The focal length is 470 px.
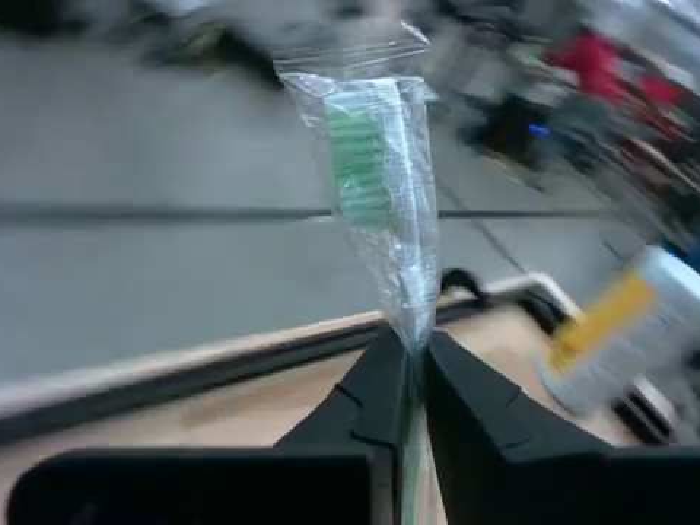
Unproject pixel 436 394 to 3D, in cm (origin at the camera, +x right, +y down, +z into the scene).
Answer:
(1.6, 2.4, 8.6)

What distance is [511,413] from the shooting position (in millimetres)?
66

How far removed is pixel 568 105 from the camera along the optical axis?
4545 mm

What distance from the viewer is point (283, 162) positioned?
2536mm

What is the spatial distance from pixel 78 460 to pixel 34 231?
1687 millimetres

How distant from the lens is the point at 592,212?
4774 millimetres

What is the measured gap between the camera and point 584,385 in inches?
22.78

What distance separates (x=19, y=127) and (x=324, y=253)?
1222 millimetres

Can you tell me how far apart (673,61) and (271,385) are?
528.5 centimetres

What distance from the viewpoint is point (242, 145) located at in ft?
8.065

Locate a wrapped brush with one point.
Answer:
(374, 146)

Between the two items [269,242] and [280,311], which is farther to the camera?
[269,242]

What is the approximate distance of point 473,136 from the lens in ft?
14.658

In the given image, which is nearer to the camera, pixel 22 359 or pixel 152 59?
pixel 22 359

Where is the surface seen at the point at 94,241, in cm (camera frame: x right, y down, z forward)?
(-81.1, -6.7, 152.7)

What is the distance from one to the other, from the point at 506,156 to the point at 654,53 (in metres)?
1.659

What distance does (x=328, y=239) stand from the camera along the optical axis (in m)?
2.199

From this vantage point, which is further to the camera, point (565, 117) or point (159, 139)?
point (565, 117)
